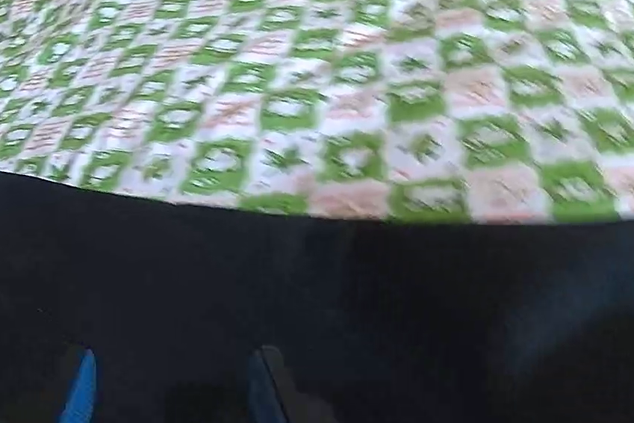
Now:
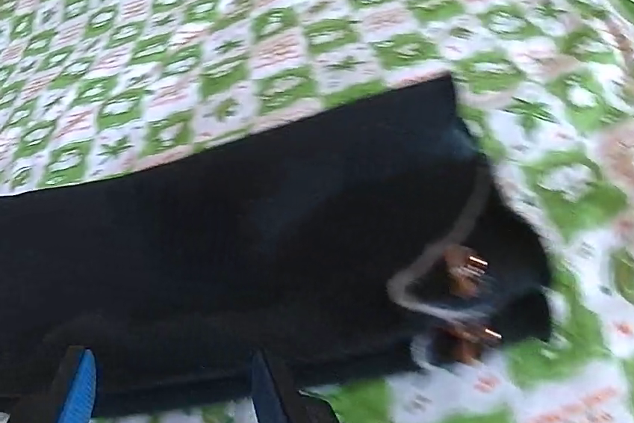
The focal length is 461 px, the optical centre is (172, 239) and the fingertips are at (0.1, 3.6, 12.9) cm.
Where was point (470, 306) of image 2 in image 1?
out of view
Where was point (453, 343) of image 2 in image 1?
out of view
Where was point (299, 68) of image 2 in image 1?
[503, 119]
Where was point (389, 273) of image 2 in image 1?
out of view
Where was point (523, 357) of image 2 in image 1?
out of view
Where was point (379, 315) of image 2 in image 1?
out of view
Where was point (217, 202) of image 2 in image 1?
[455, 294]
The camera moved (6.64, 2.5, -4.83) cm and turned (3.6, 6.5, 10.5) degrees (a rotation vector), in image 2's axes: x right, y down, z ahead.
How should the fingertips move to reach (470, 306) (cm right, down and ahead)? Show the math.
Same point in image 1: out of view, so can't triangulate
Depth: about 11.5 cm
Right of the camera: about 8.8 cm
Down from the camera: about 2.0 cm
Offset = (right, down, depth) - fingertips = (8.8, 2.0, 11.5) - (0.1, 3.6, 12.9) = (8.7, -1.6, -1.4) cm
Between the fingers? no
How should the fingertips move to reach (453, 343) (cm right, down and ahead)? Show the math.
Same point in image 1: out of view, so can't triangulate
Depth: about 11.7 cm
Right of the camera: about 8.4 cm
Down from the camera: about 3.1 cm
Offset = (right, down, depth) - fingertips = (8.4, 3.1, 11.7) - (0.1, 3.6, 12.9) = (8.3, -0.5, -1.2) cm
Between the fingers? no
